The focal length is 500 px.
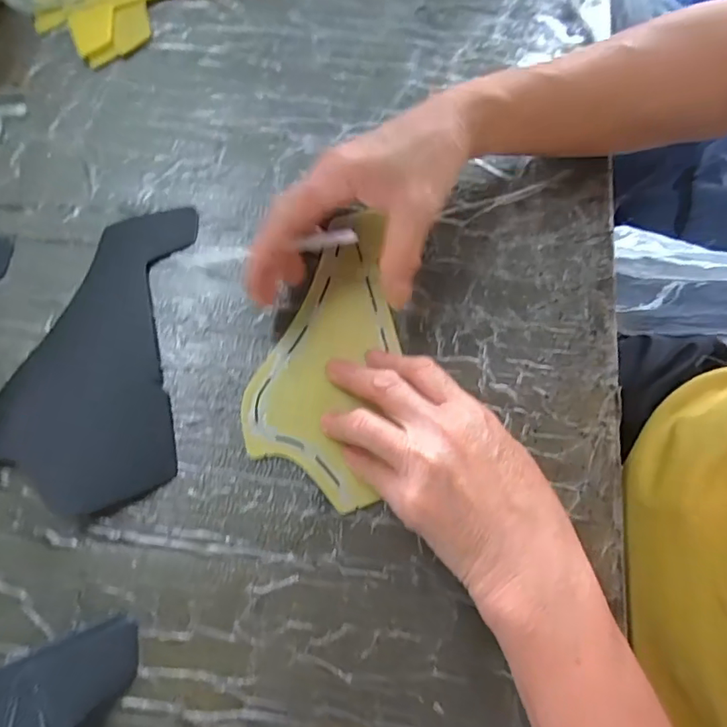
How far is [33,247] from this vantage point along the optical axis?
32.8cm

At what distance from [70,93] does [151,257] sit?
0.491 ft

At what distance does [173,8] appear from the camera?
0.380 metres

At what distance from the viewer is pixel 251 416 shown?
29.9cm

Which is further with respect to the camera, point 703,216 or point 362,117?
point 703,216

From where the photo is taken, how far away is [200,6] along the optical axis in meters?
0.380

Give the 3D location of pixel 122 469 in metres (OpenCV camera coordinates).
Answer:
(-0.139, 0.061, 0.290)

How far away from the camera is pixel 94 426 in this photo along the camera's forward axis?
0.295 metres

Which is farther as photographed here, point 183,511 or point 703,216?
point 703,216

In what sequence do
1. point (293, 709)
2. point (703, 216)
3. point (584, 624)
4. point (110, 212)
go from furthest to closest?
point (703, 216)
point (110, 212)
point (293, 709)
point (584, 624)

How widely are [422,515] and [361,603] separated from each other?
3.21 inches

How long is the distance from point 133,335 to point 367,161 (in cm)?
17.7

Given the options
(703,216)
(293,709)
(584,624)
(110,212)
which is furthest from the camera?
(703,216)

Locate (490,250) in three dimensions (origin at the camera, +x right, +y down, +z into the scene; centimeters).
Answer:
(8.4, -7.5, 33.3)

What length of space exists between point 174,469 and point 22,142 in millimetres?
257

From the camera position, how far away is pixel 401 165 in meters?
0.263

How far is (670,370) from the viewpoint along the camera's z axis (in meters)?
0.389

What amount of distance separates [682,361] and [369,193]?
0.287m

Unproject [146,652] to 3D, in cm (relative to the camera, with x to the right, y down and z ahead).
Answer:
(-11.4, 15.2, 26.5)

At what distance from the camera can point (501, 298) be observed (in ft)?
1.063

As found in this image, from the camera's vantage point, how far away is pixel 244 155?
13.75 inches

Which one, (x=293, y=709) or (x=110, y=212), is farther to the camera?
(x=110, y=212)

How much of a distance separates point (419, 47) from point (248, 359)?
0.265m
